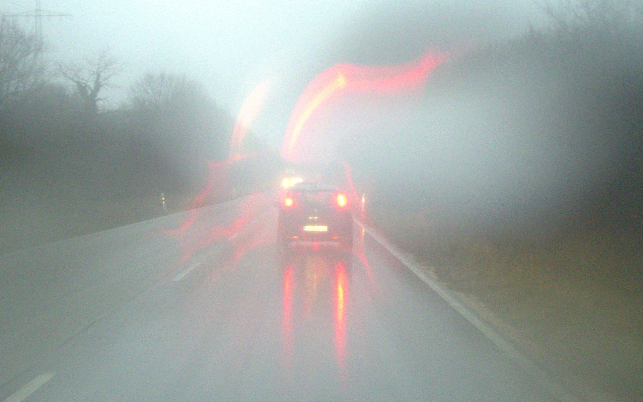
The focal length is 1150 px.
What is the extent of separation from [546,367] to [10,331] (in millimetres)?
5375

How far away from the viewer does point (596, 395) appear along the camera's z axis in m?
8.57

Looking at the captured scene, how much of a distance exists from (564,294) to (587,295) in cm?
47

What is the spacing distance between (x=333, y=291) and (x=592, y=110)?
777cm

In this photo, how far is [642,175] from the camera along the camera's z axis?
79.1 feet

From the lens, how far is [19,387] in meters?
8.39

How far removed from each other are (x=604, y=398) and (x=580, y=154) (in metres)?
23.7

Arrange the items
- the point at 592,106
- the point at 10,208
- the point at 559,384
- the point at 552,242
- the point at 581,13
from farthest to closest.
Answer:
the point at 581,13
the point at 10,208
the point at 552,242
the point at 592,106
the point at 559,384

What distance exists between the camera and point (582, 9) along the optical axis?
144 feet

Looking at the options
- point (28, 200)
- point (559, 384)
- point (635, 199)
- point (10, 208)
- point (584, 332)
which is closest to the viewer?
point (559, 384)

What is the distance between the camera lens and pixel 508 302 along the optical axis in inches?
579

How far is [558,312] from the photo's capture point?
42.5ft

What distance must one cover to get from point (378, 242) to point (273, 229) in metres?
2.26

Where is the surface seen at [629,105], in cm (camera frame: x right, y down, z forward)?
(671, -196, 2481)

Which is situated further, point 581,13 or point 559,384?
point 581,13

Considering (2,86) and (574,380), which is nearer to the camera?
(574,380)

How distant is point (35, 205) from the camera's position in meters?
39.8

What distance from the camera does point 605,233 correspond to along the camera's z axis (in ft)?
79.3

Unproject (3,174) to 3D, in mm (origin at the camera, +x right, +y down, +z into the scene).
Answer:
(-10227, -727, 37133)

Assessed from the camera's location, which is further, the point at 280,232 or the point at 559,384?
the point at 280,232

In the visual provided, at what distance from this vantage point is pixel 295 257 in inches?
956

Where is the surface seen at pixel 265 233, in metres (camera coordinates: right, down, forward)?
(-1.13, 0.77, 24.16)

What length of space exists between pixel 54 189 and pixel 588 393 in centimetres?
3663
